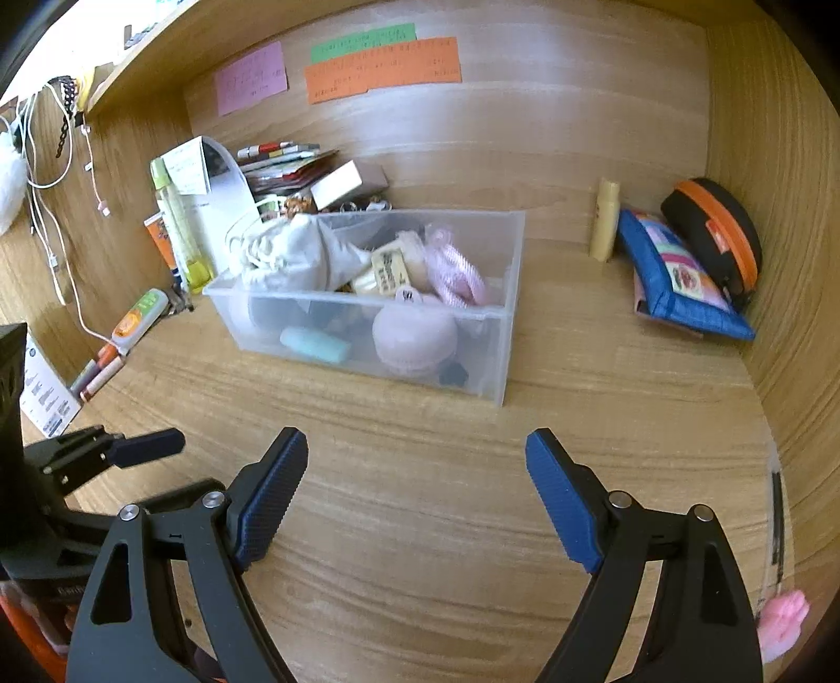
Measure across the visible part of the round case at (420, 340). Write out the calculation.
True span ≈ 5.0 cm
Opposite edges: (385, 305), (442, 362)
Span in the image = √((442 − 385)² + (362 − 305)²) = 81 px
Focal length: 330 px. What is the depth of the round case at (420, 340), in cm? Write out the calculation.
Distance from the camera = focal length × true span / span in the image = 330 × 5.0 / 81 = 20.4 cm
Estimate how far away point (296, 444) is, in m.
0.10
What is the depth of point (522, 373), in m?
0.23
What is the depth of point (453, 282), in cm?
21.0
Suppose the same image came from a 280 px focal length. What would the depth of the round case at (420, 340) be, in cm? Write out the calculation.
Distance from the camera = focal length × true span / span in the image = 280 × 5.0 / 81 = 17.3 cm
